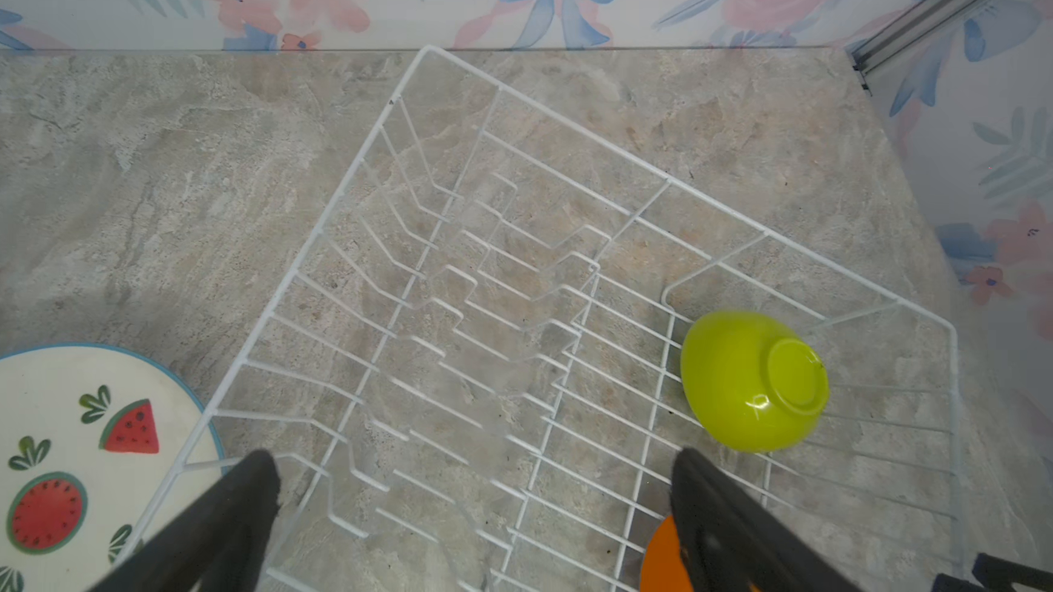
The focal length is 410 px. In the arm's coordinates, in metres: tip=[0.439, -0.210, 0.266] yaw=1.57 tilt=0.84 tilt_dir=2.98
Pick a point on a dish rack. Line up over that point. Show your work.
Dish rack: pixel (454, 383)
Spot straight below the gripper: (416, 423)
Gap right in the image ≈ 0.030 m
Gap up in the image ≈ 0.028 m
Image right, in the arm's axes = (cos(yaw), sin(yaw)) = (cos(1.57), sin(1.57)) = (0.001, 1.000)
Image up, in the arm's axes = (-sin(yaw), cos(yaw)) = (-1.000, 0.001)
Move = gap right × image right + gap up × image up = 0.030 × (0.001, 1.000) + 0.028 × (-1.000, 0.001) = (-0.028, 0.030) m
Target = tip + move = (0.439, -0.210) + (-0.028, 0.030) = (0.411, -0.180) m
Distance to move = √((-0.028)² + 0.030²) = 0.041 m
Lined up to begin with (within 0.02 m)? 0.041 ≥ 0.02, so no
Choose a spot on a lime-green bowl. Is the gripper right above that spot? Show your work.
Lime-green bowl: pixel (752, 373)
Spot straight below the gripper: (416, 423)
Gap right in the image ≈ 0.249 m
Gap up in the image ≈ 0.032 m
Image right, in the arm's axes = (cos(yaw), sin(yaw)) = (cos(1.57), sin(1.57)) = (0.001, 1.000)
Image up, in the arm's axes = (-sin(yaw), cos(yaw)) = (-1.000, 0.001)
Move = gap right × image right + gap up × image up = 0.249 × (0.001, 1.000) + 0.032 × (-1.000, 0.001) = (-0.032, 0.249) m
Target = tip + move = (0.439, -0.210) + (-0.032, 0.249) = (0.407, 0.039) m
Distance to move = √((-0.032)² + 0.249²) = 0.251 m
Lined up (within 0.02 m)? 0.251 ≥ 0.02, so no
